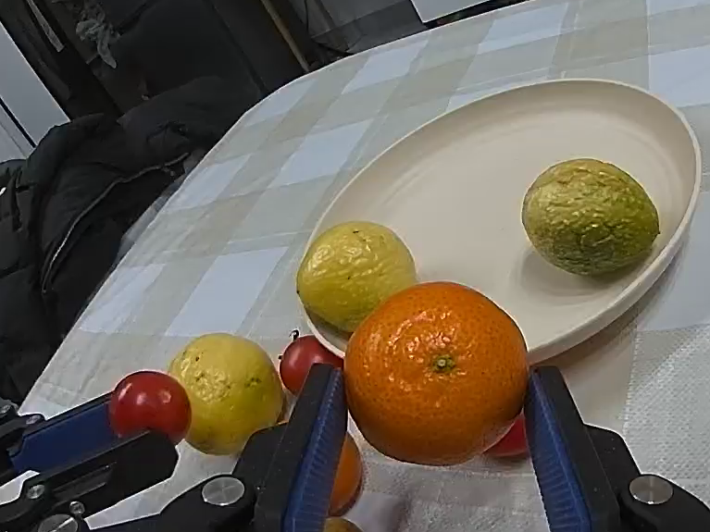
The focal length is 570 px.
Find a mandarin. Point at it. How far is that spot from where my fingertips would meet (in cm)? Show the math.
Where the fingertips would meet: pixel (437, 403), depth ≈ 12.9 cm
Mandarin: pixel (435, 363), depth ≈ 11.0 cm
Forward = object depth − fingertip depth = 11.0 − 12.9 = -1.9 cm
Right of the fingertips ≈ -0.1 cm
Down from the fingertips ≈ -1.4 cm
Straight-line distance = √(forward² + right² + down²) = √((-1.9)² + (-0.1)² + (-1.4)²) = 2.4 cm
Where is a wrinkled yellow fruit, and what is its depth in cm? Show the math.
Location: (353, 266)
Edge pixels: (304, 306), (397, 236)
Size in the image = √((397 − 304)² + (306 − 236)²) = 116 px
True size ≈ 4.9 cm
Distance from the camera = focal length × true size ÷ size in the image = 570 × 4.9 ÷ 116 = 24.1 cm
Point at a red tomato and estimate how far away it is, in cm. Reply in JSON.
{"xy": [147, 400], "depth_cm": 16.3}
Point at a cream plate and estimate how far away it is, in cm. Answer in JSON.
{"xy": [451, 183], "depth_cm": 31.6}
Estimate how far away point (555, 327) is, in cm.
21.2
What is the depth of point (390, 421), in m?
0.11
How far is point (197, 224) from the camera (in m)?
0.46
